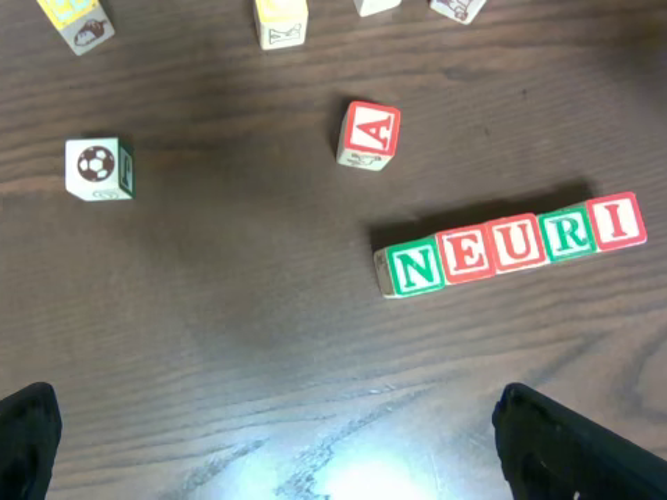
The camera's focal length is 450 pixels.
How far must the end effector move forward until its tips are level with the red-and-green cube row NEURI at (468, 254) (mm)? It's 158 millimeters.
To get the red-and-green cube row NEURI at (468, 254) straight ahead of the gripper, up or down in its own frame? It's down in the gripper's frame.
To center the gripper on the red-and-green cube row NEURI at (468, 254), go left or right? Right, as far as I can tell.
